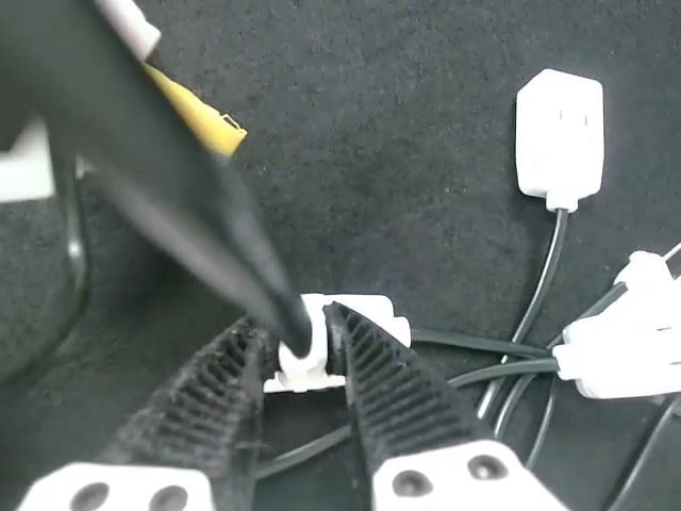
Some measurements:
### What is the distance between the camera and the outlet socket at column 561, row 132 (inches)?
~7.6 in.

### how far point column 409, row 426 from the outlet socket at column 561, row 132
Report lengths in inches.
~6.0 in.

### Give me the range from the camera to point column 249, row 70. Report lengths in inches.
~7.6 in.

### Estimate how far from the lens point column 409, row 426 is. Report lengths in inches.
~3.4 in.

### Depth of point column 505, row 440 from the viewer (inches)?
~7.3 in.

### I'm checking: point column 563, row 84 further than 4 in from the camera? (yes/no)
Yes.

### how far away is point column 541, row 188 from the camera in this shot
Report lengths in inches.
~7.8 in.

